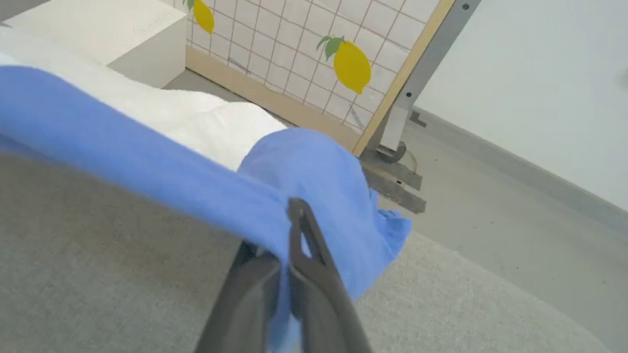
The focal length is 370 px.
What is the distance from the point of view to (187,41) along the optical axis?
0.840m

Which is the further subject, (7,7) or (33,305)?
(7,7)

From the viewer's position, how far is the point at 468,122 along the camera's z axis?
0.921 metres

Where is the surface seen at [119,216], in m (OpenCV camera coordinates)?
(-0.129, 0.027, 0.236)

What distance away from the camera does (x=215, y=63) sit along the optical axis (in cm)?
85.5

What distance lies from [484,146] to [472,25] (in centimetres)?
30.3

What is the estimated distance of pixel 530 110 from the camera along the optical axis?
2.782 ft

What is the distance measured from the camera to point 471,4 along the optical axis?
74.2 cm

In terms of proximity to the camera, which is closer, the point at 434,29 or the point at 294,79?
the point at 434,29

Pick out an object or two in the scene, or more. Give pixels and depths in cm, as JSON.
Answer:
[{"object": "grey tabletop", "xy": [12, 325], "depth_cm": 17.8}]

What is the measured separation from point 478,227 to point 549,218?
22.3cm

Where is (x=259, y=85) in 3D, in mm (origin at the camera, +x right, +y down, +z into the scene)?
(-124, -210, 850)

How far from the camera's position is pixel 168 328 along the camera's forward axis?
206mm

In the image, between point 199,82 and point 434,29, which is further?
point 199,82

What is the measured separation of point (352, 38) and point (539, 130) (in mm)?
480

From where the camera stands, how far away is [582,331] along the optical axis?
0.348 metres

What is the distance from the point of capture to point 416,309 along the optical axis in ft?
0.911

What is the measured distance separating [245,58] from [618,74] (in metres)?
0.721
